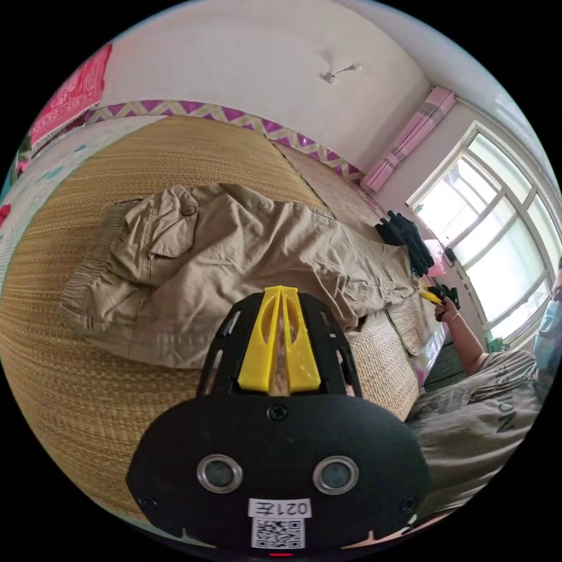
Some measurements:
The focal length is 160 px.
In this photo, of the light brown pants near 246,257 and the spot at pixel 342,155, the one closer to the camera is the light brown pants near 246,257.
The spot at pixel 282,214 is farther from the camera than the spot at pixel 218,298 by 8.5 in.
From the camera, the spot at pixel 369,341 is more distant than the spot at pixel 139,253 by 10.1 in.
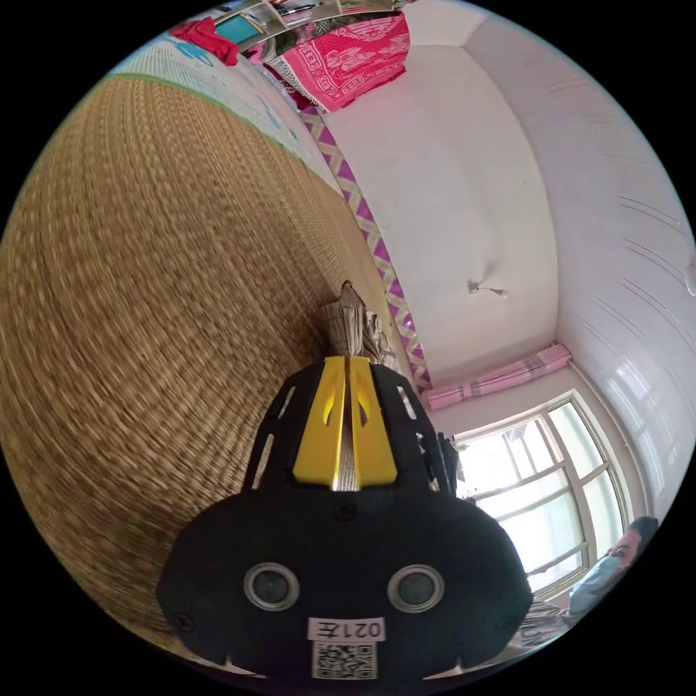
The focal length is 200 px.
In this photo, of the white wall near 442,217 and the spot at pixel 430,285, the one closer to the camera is the white wall near 442,217.
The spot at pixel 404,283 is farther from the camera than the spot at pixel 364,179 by 29.5 in.
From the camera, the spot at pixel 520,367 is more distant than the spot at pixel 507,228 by 35.0 in.
